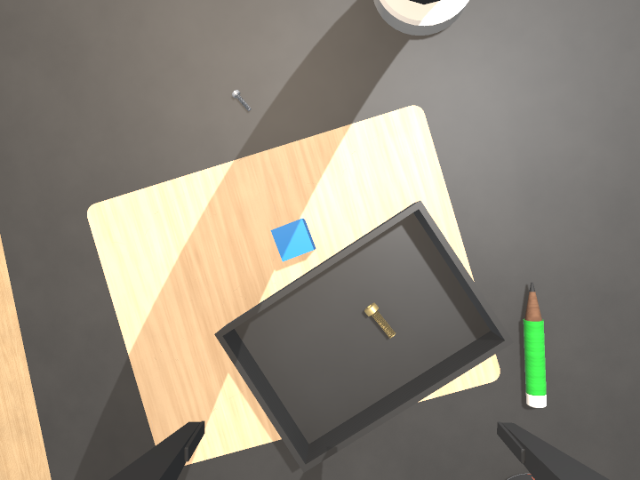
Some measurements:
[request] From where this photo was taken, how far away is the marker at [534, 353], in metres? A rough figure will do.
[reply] It's 0.40 m away.
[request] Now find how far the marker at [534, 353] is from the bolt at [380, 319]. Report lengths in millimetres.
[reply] Somewhere around 138 mm.
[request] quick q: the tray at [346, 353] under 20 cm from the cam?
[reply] no
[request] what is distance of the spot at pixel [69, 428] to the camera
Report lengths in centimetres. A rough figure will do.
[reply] The depth is 44 cm.
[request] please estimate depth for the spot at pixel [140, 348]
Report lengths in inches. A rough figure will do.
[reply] It's roughly 17 in from the lens.
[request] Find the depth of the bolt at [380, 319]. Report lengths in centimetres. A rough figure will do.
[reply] It's roughly 41 cm from the lens.
